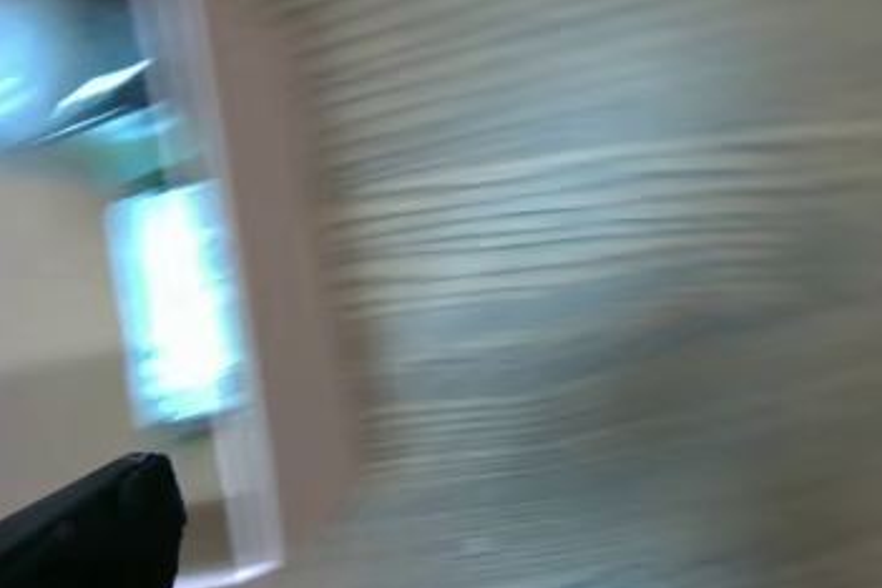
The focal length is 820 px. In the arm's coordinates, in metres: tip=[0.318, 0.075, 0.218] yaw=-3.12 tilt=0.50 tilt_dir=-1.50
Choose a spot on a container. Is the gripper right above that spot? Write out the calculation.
Container: pixel (234, 360)
Where the gripper would land: (570, 333)
Gap right in the picture ≈ -0.094 m
Gap up in the picture ≈ 0.000 m
Picture right, in the arm's axes = (cos(yaw), sin(yaw)) = (cos(-3.12), sin(-3.12)) = (-1.000, -0.022)
Picture up, in the arm's axes = (-sin(yaw), cos(yaw)) = (0.022, -1.000)
Move = gap right × picture right + gap up × picture up = -0.094 × (-1.000, -0.022) + 0.000 × (0.022, -1.000) = (0.094, 0.002) m
New position = tip + move = (0.318, 0.075) + (0.094, 0.002) = (0.412, 0.077) m
Distance to move = √(0.094² + 0.002²) = 0.094 m
Lined up (within 0.02 m)? 0.094 ≥ 0.02, so no
